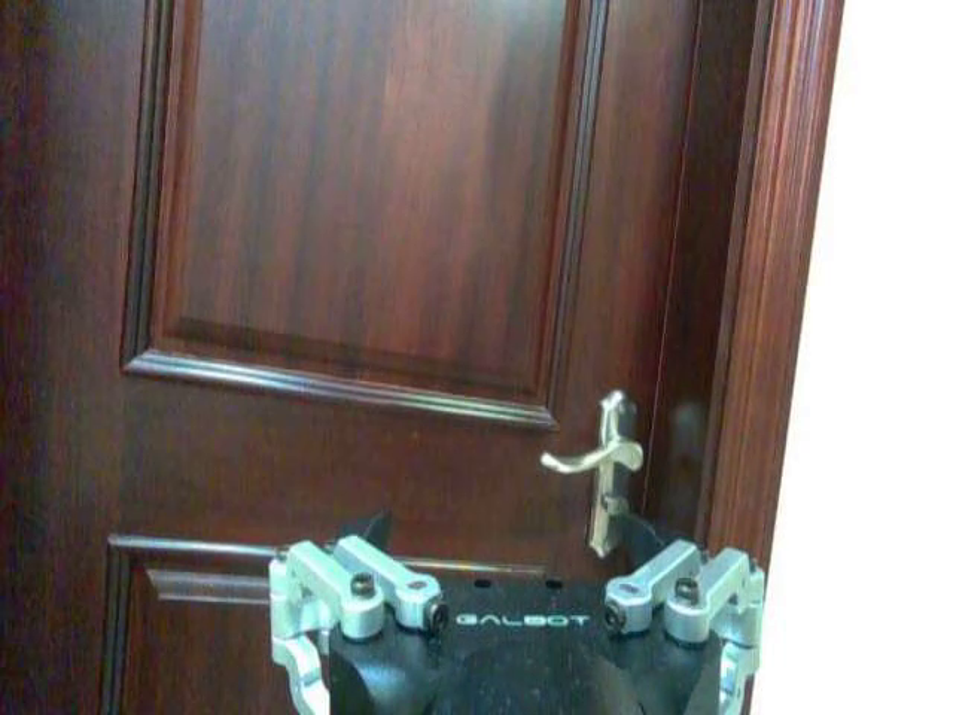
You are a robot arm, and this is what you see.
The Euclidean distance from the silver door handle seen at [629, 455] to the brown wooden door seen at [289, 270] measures 379 mm.
